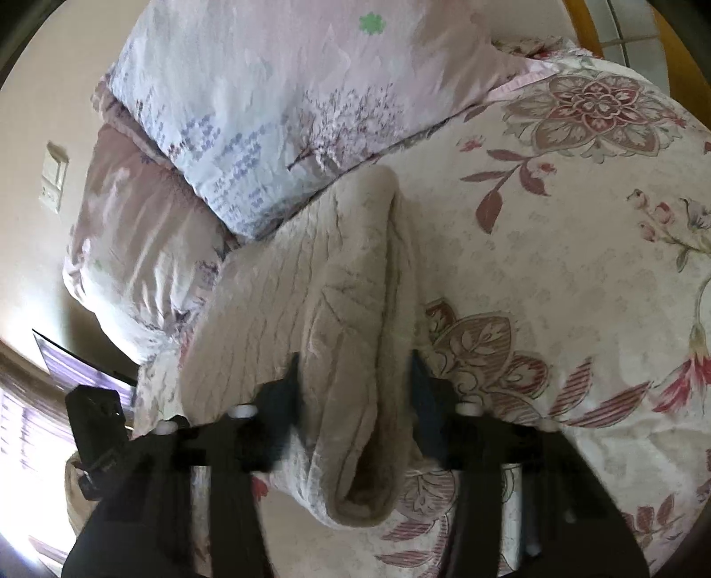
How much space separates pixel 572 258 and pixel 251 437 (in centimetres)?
16.6

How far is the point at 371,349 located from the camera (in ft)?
0.353

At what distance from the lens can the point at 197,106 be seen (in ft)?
0.674

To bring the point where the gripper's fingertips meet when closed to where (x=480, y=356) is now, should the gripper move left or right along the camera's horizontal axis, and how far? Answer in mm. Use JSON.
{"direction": "right", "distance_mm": 62}

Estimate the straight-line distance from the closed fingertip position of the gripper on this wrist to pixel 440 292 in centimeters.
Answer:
6.7

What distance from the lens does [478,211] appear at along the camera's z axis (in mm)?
165

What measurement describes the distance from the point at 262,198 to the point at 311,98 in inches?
5.18

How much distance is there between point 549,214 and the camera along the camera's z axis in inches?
5.15

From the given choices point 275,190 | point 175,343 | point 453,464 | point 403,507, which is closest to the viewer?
point 453,464

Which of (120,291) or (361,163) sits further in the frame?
(120,291)

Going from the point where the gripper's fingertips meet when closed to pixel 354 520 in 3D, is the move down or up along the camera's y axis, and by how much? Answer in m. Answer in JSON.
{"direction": "down", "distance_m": 0.047}

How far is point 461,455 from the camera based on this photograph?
0.201 feet

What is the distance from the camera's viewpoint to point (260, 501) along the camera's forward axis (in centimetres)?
15.4

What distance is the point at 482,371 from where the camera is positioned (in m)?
0.120

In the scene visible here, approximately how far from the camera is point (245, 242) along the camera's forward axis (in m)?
0.358

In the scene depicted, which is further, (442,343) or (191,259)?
(191,259)

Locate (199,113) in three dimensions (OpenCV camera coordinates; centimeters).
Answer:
(-16.7, -18.8, 21.1)

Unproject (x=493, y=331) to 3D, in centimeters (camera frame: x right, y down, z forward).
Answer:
(7.1, 2.1, 12.6)

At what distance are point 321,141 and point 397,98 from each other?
88 millimetres

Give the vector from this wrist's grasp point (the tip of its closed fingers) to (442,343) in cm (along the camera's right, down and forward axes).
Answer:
(4.6, -0.7, 1.2)

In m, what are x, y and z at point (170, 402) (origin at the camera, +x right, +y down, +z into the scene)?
(-0.305, 0.186, 0.349)

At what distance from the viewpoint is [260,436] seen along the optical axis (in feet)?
0.239

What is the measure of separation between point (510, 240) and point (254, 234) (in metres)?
0.302

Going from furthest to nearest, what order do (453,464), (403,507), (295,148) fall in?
(295,148)
(403,507)
(453,464)

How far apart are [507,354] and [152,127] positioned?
16.64 inches

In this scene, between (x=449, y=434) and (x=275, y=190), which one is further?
(x=275, y=190)

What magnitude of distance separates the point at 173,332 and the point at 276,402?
49.9cm
